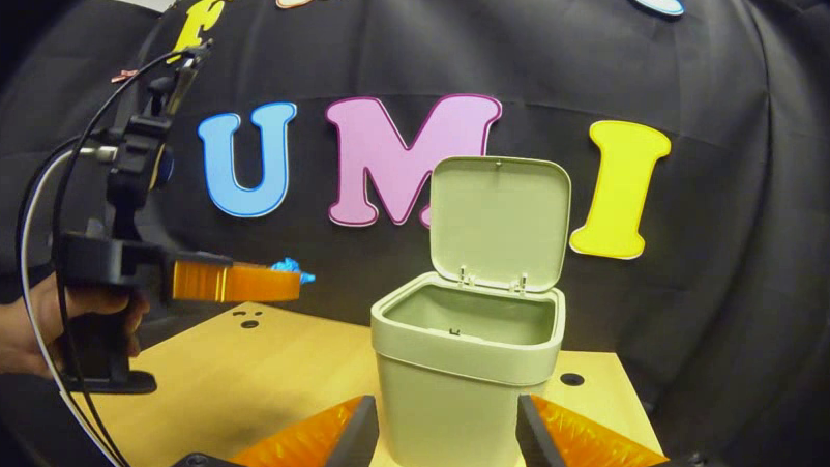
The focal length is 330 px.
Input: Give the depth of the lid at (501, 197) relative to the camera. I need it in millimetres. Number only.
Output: 434
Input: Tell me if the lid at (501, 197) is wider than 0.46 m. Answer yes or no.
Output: no
